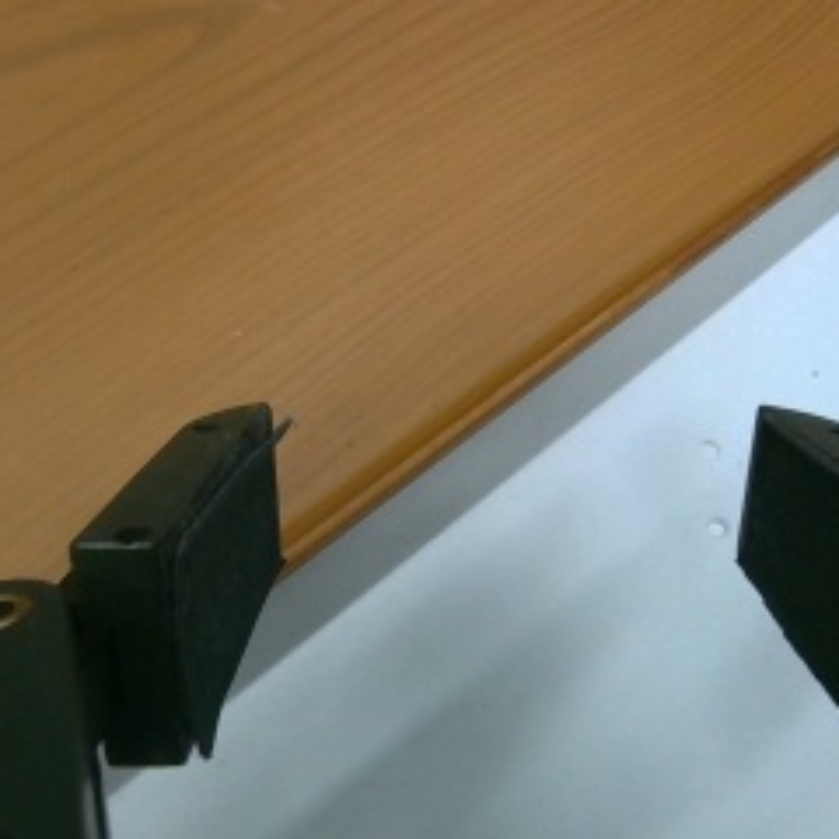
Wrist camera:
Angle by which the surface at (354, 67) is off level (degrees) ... 0 degrees
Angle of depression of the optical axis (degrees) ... 67 degrees
